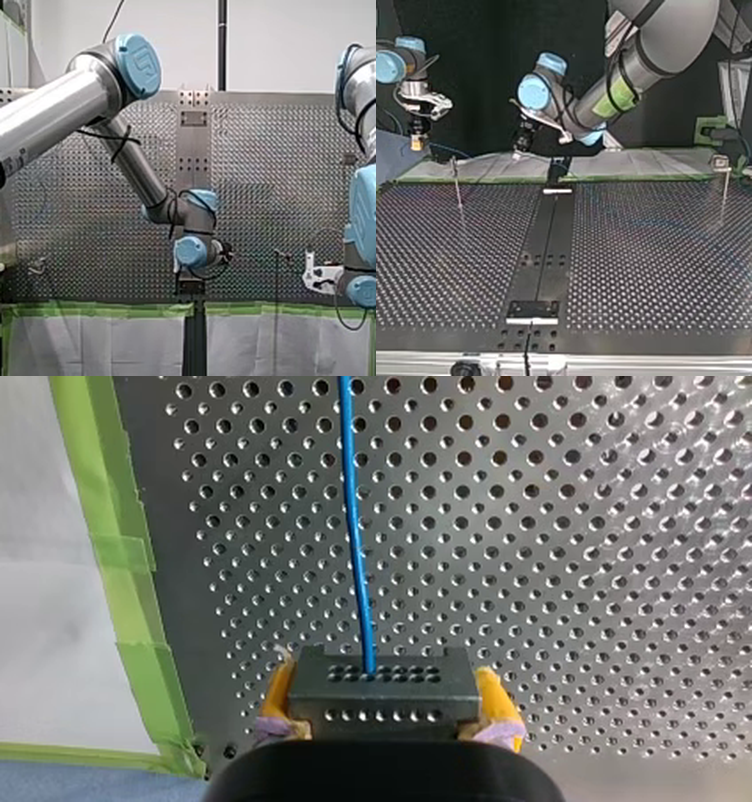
### Please identify which of the dark connector located at [380, 684] and the point at [619, 538] is nearest the camera.
the dark connector located at [380, 684]

### Which lies at a shorter distance from the camera: the point at [368, 709] or the point at [578, 781]?
the point at [368, 709]

### Find the distance between the point at [424, 529] and the camera. [mm]
approx. 335 mm

### How far into the scene is the point at [444, 468], counting from the camera, in mm?
approx. 314 mm

### Does the point at [598, 538] fall at a range of less than 200 mm from the camera?
no

